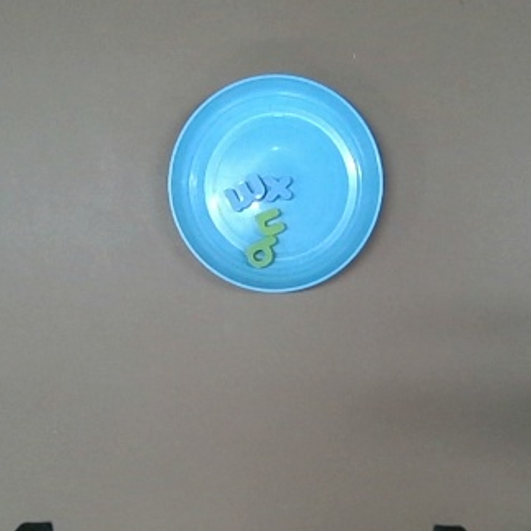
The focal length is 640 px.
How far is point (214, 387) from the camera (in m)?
0.64
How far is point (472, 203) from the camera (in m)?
0.61
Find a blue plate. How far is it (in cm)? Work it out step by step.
Pixel: (275, 175)
Endpoints: (276, 74), (276, 291)
Apparent size = 291 - 74 = 217 px
Physical size ~ 19.9 cm
Depth = focal length * physical size / apparent size = 640 * 19.9 / 217 = 58.7 cm
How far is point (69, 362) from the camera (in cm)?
63.8
